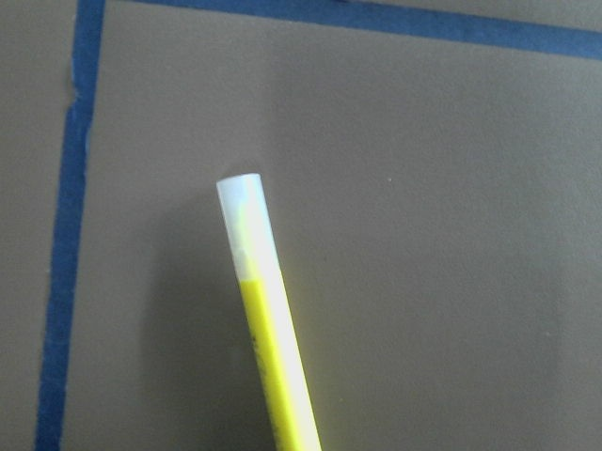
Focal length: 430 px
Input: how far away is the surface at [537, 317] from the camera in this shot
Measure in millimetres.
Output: ~166 mm
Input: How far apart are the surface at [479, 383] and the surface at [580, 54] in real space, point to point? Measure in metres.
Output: ~0.131 m
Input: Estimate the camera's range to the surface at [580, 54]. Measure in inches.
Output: ~6.4 in
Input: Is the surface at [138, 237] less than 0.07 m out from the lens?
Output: No
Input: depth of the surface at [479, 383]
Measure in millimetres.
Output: ~166 mm
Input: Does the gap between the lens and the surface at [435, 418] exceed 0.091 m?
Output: Yes
